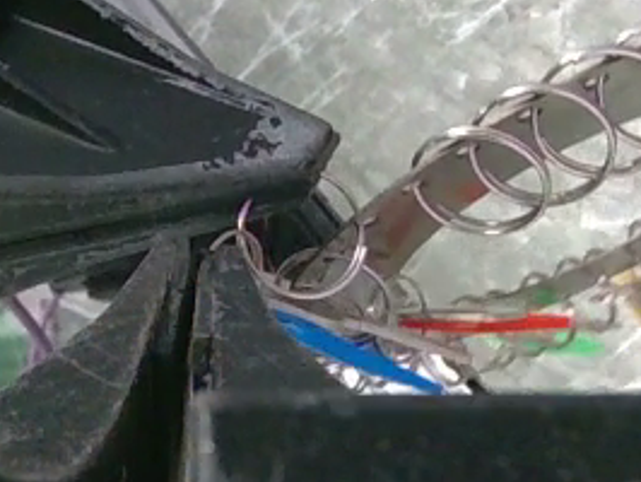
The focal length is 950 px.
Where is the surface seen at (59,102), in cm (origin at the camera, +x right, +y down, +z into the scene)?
(-4.4, -2.3, 15.6)

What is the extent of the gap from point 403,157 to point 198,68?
34.2 cm

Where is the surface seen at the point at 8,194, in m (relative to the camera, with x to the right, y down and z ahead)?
(-0.048, -0.007, 0.142)

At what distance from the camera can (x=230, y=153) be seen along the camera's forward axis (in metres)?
0.156

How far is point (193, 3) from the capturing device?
2.076 feet

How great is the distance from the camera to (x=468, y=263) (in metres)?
0.470

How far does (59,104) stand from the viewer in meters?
0.155

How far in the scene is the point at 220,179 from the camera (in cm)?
15.4

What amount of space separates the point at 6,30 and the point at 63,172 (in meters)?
0.037

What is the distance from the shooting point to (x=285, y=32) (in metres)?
0.567

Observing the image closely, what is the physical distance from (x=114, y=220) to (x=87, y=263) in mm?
12

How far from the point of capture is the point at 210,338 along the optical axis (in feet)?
0.349

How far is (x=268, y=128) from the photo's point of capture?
160mm

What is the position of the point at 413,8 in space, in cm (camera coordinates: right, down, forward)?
(4.8, -12.3, 49.6)

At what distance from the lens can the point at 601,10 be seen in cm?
42.0
